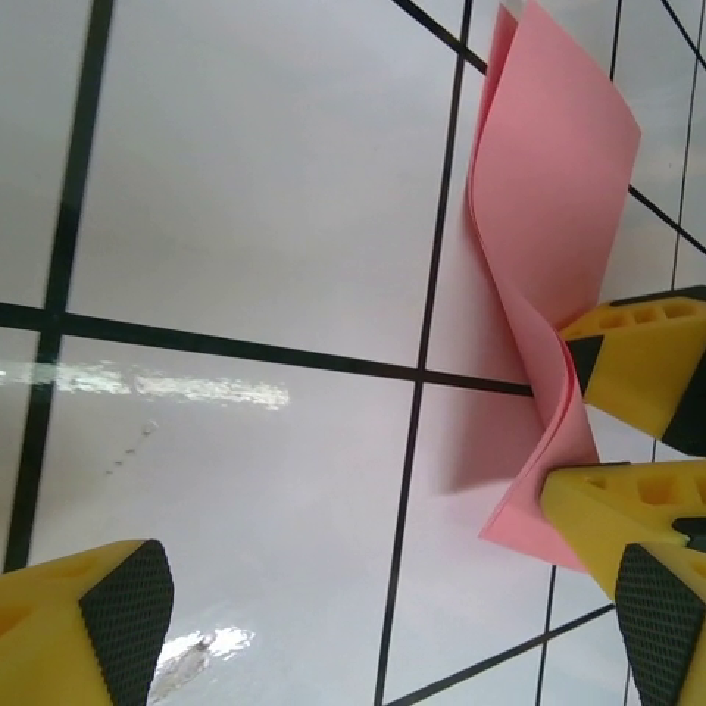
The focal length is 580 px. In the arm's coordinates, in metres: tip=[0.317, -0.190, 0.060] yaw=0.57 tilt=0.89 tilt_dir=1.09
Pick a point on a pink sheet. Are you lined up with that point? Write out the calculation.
Pink sheet: pixel (556, 143)
Where the gripper would land, going straight down: (223, 500)
Gap right in the picture ~ 0.139 m
Gap up in the picture ~ 0.107 m
Picture right, in the arm's axes = (cos(yaw), sin(yaw)) = (cos(0.57), sin(0.57)) = (0.842, 0.540)
Picture up, in the arm's axes = (-sin(yaw), cos(yaw)) = (-0.540, 0.842)
Move = gap right * picture right + gap up * picture up = 0.139 * (0.842, 0.540) + 0.107 * (-0.540, 0.842) = (0.059, 0.165) m
Goal = tip + move = (0.317, -0.190) + (0.059, 0.165) = (0.376, -0.025) m
Distance to move = sqrt(0.059**2 + 0.165**2) = 0.175 m
Lined up (within 0.02 m)? 0.175 >= 0.02, so no
